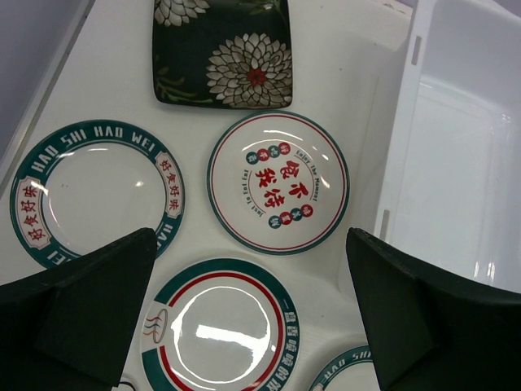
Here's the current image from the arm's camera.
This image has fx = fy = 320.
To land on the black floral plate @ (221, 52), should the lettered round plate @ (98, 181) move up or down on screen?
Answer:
Up.
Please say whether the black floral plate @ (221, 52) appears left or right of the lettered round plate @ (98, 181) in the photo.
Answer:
Right.
